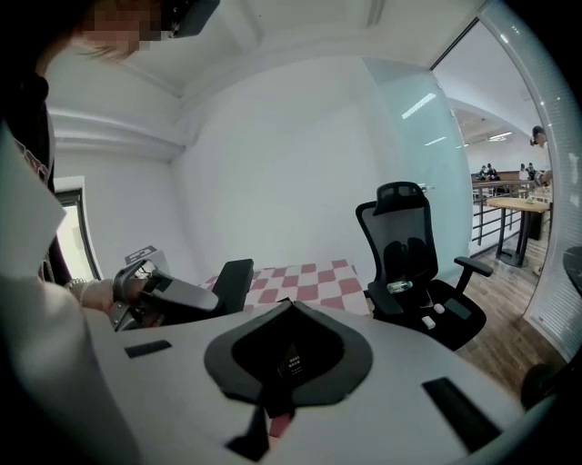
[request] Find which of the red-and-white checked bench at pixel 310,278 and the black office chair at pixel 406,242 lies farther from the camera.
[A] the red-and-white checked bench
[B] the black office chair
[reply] [B] the black office chair
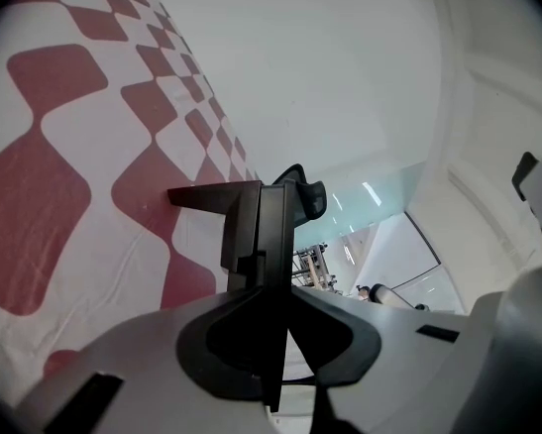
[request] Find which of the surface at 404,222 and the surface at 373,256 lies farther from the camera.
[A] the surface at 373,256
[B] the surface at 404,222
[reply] [A] the surface at 373,256
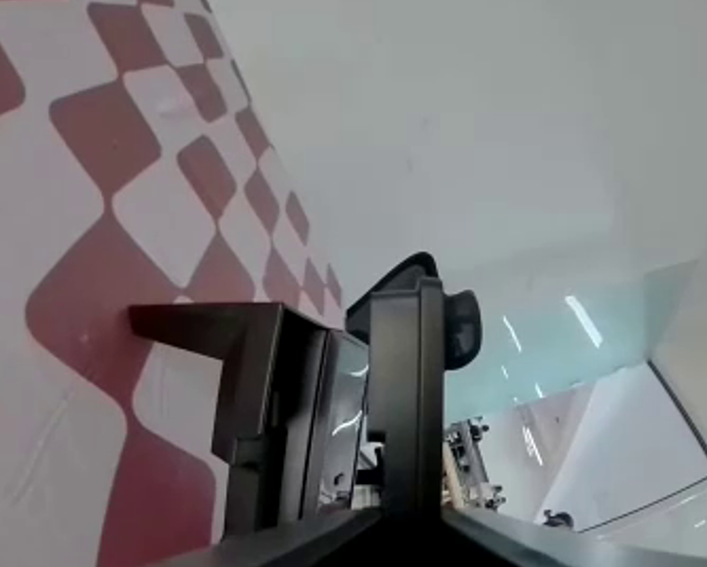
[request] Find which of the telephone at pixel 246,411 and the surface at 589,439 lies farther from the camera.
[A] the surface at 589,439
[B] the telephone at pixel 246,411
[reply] [A] the surface at 589,439
